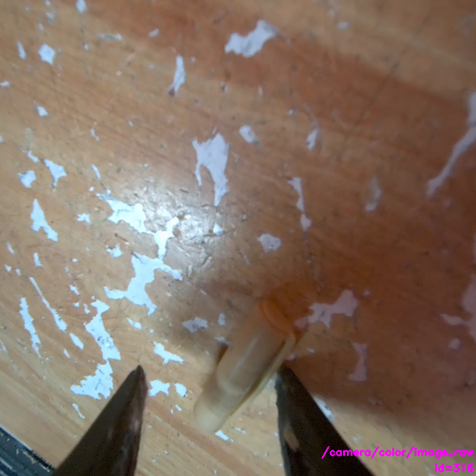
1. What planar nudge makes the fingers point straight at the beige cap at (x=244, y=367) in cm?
1.2 cm to the right, 0.8 cm up
